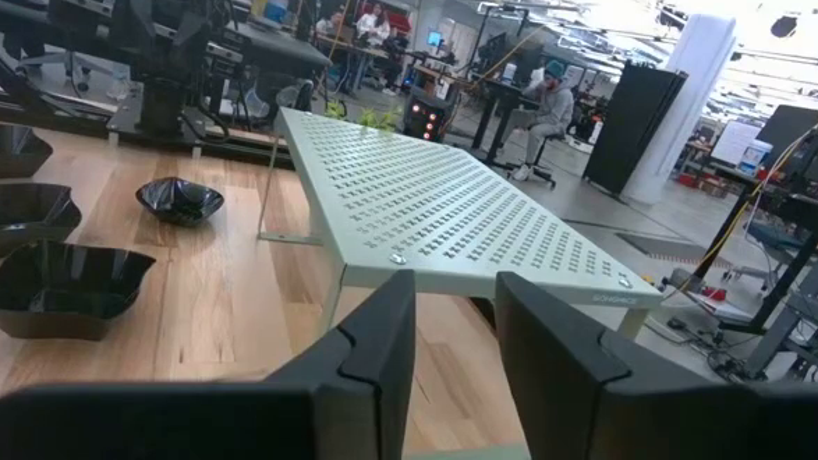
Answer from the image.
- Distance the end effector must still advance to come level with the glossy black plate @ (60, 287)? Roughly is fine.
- 20cm.
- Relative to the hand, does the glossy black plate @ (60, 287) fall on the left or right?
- Left.
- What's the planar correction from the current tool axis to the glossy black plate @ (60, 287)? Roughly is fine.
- 28cm to the left / 11cm down.
